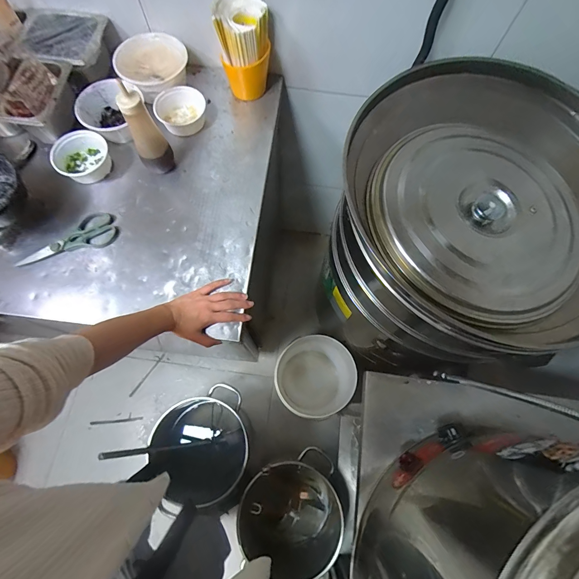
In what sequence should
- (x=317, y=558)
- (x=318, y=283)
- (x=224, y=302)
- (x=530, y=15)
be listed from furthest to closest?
(x=318, y=283)
(x=317, y=558)
(x=530, y=15)
(x=224, y=302)

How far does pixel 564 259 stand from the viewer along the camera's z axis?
610mm

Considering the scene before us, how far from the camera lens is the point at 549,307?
59.7 cm

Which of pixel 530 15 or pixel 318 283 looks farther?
pixel 318 283

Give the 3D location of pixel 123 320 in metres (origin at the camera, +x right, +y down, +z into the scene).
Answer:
(-0.258, 0.048, 0.498)

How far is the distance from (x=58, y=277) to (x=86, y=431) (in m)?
0.922

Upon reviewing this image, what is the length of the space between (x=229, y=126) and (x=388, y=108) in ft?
1.247

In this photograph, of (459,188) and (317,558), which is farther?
(317,558)

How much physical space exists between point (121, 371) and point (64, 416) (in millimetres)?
262

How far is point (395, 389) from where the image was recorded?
59.3cm

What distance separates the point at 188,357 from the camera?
1379mm

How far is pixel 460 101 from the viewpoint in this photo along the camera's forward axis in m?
0.725

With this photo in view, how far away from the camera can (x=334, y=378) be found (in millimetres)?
1291

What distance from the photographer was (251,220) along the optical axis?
70.2cm

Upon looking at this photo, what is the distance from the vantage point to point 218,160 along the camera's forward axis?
0.769 metres

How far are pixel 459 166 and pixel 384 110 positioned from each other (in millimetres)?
208

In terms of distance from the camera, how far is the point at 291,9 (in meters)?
0.833

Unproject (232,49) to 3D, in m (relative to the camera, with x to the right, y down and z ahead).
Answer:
(-0.127, -0.533, 0.711)

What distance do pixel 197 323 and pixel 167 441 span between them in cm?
74.9

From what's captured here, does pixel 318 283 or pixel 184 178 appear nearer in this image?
pixel 184 178

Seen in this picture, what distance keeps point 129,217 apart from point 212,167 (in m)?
0.222

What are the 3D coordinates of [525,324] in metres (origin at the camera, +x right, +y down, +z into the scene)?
(0.431, 0.064, 0.584)

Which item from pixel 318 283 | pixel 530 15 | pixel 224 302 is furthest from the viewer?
pixel 318 283
